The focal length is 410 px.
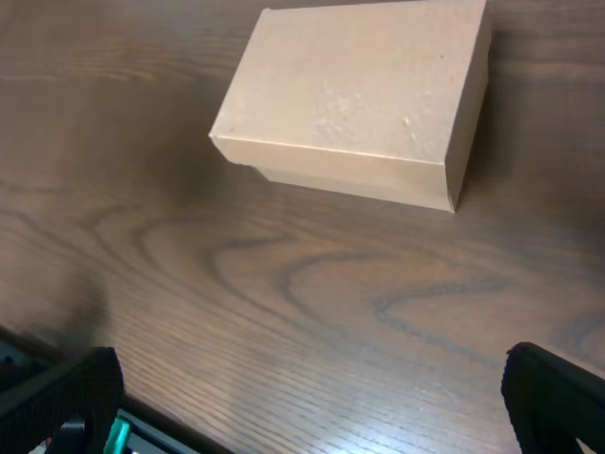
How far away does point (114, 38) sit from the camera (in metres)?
0.654

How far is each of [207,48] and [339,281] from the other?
377 millimetres

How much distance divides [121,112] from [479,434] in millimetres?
575

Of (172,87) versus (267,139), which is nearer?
(267,139)

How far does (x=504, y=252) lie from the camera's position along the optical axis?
0.319 metres

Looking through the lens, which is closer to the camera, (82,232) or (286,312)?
(286,312)

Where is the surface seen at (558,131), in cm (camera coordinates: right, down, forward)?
(21.1, -7.8, 33.0)

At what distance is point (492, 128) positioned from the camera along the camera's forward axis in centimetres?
35.4

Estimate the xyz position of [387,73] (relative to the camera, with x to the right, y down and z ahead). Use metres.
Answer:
(0.062, -0.111, 0.294)

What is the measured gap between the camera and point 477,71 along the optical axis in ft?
0.976

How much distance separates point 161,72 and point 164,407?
43.4 cm

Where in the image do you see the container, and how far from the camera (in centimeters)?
[357,93], 29.8 centimeters

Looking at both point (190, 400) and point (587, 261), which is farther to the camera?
point (190, 400)

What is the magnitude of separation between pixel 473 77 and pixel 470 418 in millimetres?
245

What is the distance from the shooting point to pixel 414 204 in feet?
1.186

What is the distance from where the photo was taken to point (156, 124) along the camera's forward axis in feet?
1.782

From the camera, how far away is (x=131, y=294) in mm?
467

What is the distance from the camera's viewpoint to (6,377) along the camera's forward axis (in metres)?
0.406
